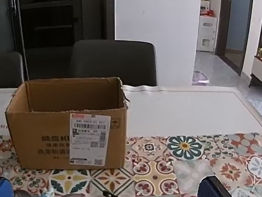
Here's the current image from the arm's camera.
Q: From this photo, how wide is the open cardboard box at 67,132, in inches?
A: 9.3 inches
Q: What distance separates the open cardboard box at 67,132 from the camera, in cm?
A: 45.3 centimetres
